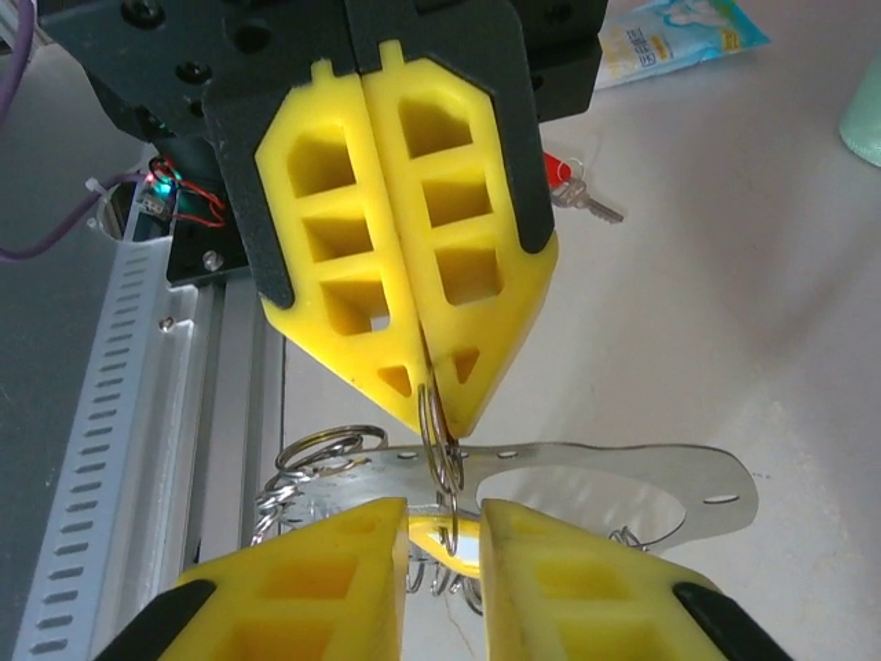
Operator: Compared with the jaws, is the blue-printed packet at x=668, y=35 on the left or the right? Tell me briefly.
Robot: Going by the photo, right.
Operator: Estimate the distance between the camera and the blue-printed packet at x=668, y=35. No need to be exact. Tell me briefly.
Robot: Around 0.39 meters.
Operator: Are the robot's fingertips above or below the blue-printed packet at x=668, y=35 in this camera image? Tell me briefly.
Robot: In the camera image, the robot's fingertips are below the blue-printed packet at x=668, y=35.
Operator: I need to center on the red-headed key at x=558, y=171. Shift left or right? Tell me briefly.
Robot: Looks like right.
